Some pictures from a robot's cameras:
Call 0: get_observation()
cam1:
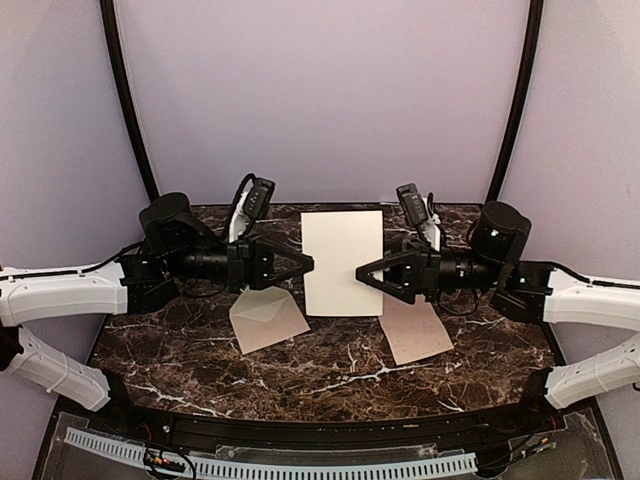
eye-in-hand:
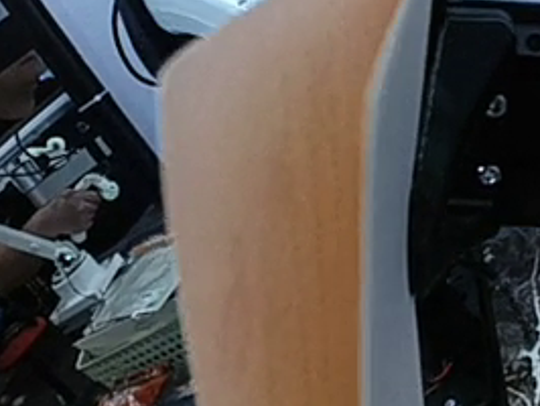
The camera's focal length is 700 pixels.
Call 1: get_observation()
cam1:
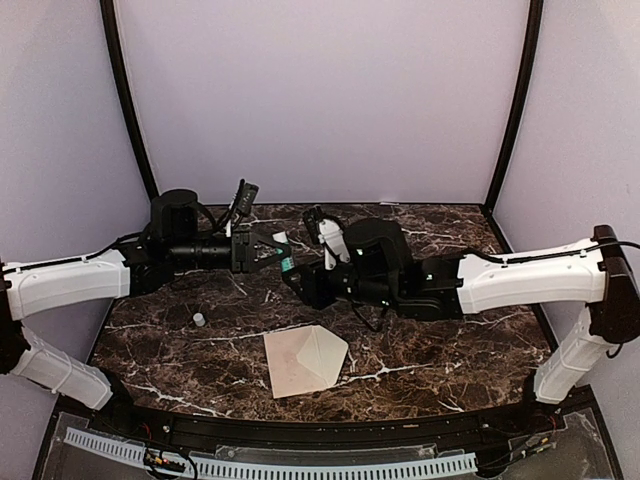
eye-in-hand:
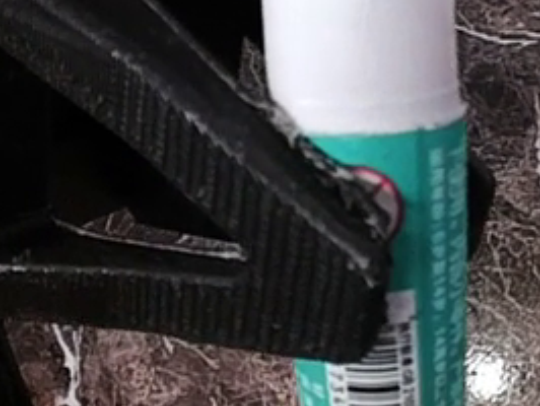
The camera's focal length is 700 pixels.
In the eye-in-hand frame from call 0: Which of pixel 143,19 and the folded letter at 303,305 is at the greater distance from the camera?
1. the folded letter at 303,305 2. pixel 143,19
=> 2. pixel 143,19
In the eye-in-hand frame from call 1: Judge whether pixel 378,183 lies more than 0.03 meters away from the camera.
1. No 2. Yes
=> 2. Yes
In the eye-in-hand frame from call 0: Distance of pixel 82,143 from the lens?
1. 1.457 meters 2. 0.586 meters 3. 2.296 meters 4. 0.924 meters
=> 4. 0.924 meters
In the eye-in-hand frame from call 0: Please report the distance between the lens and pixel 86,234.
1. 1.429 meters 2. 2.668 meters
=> 1. 1.429 meters
